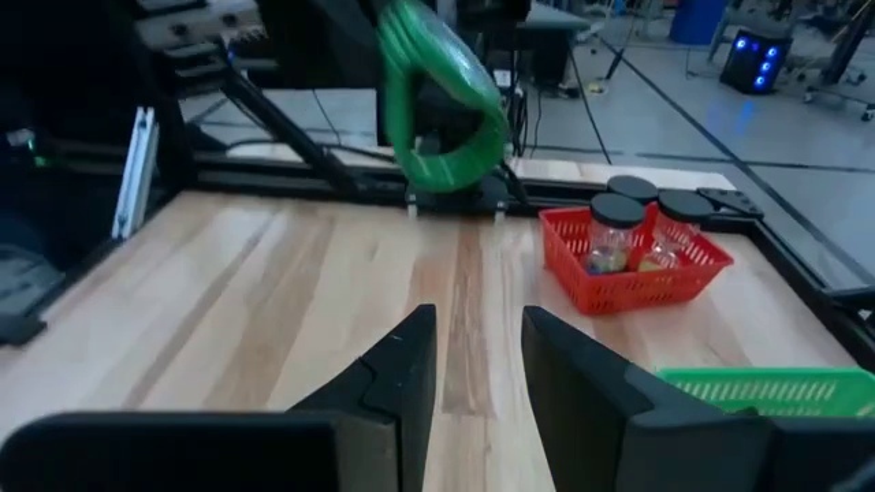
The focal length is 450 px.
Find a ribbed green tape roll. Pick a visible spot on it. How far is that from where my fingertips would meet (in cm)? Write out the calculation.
Where the fingertips would meet: at (481, 323), depth ~ 10.9 cm
Ribbed green tape roll: at (420, 45), depth ~ 13.8 cm
Forward = object depth - fingertip depth = 13.8 - 10.9 = 2.9 cm
Right of the fingertips ~ -1.6 cm
Down from the fingertips ~ -8.2 cm
Distance = sqrt(forward**2 + right**2 + down**2) = sqrt(2.9**2 + (-1.6)**2 + (-8.2)**2) = 8.8 cm
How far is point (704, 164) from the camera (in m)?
2.846
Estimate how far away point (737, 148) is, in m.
3.084
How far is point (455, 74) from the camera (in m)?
0.138
